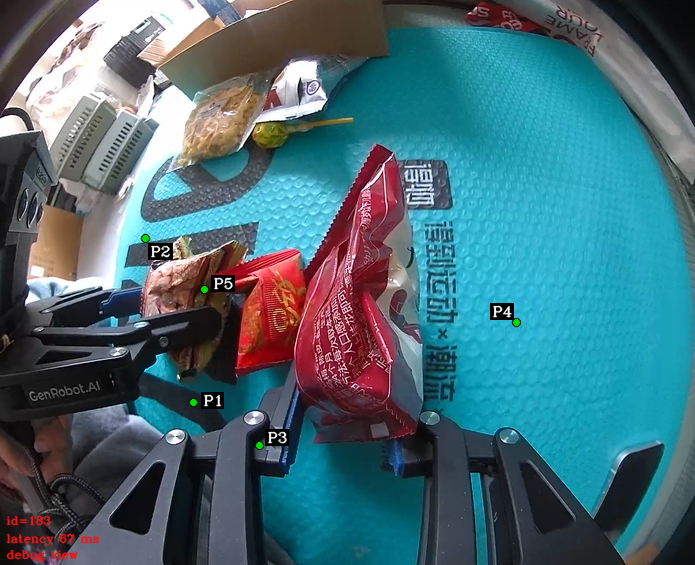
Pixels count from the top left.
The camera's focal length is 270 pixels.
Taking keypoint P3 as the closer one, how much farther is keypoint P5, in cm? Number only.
5.1
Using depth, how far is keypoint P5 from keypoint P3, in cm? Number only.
8.3
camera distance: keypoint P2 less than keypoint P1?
no
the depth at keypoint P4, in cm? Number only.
11.8
